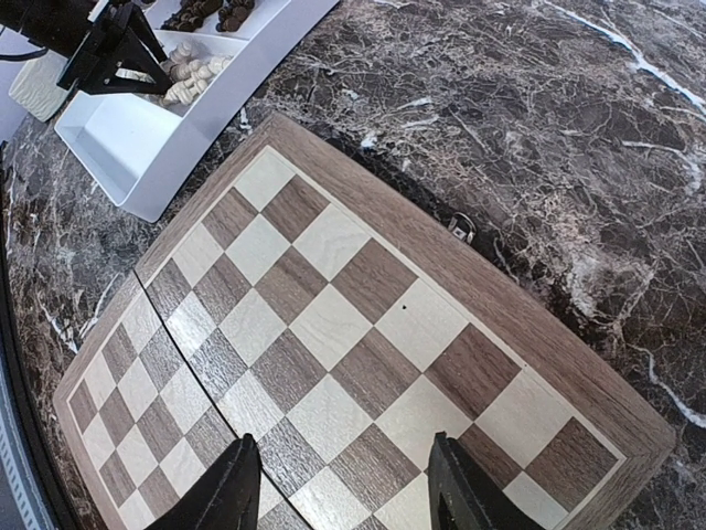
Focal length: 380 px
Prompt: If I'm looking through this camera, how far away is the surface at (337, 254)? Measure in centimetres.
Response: 18.4 cm.

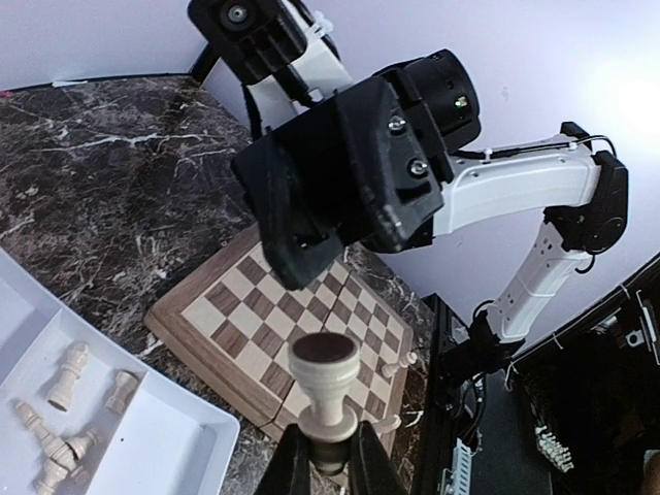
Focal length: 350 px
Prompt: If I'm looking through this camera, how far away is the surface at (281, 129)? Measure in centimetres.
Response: 15.3 cm.

